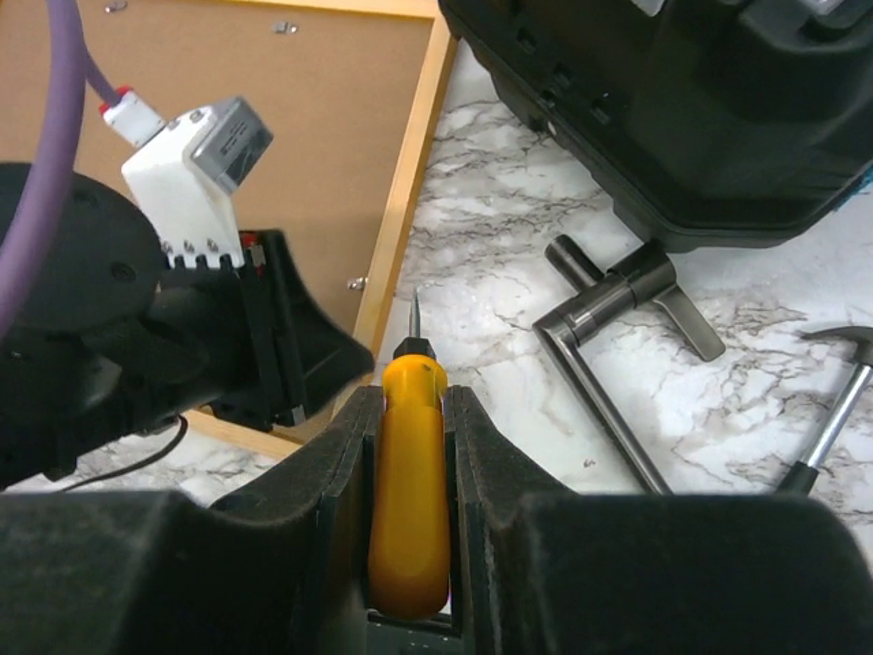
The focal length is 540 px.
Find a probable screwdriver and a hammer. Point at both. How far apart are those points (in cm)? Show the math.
Probable screwdriver: at (411, 542), depth: about 9.6 cm
Hammer: at (798, 481), depth: about 29.5 cm
Difference across the image: about 21.0 cm
Depth difference = 29.5 - 9.6 = 19.9 cm
Distance = sqrt(difference across the image^2 + depth difference^2) = sqrt(21.0^2 + 19.9^2) = 28.9 cm
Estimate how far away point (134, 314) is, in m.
0.154
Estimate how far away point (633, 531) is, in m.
0.032
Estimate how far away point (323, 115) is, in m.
0.387
